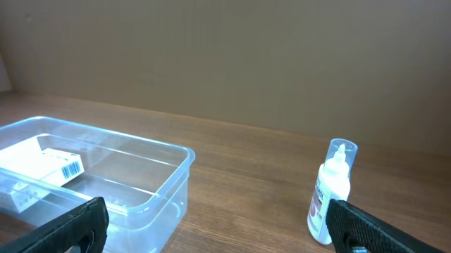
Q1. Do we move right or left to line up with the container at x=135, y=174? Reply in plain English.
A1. My answer: left.

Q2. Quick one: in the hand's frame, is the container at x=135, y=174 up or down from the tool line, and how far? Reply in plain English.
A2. Go 15.5 centimetres down.

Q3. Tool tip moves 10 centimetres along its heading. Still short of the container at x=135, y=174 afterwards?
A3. Yes.

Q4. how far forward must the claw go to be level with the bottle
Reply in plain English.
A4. It's 14.1 centimetres.

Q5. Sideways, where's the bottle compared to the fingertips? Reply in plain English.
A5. Close to 12.7 centimetres right.

